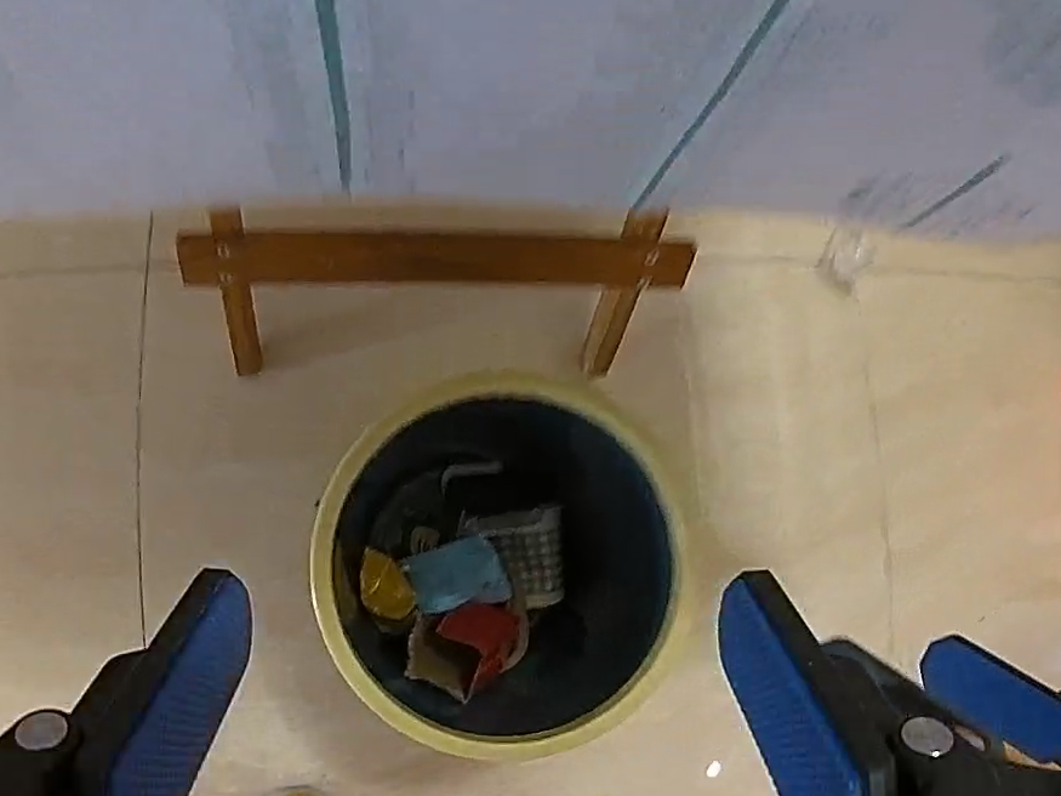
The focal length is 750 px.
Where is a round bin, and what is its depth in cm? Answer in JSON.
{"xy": [597, 654], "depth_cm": 52.0}
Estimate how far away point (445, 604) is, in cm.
58.0
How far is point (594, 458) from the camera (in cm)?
52.3
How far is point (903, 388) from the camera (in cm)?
77.7
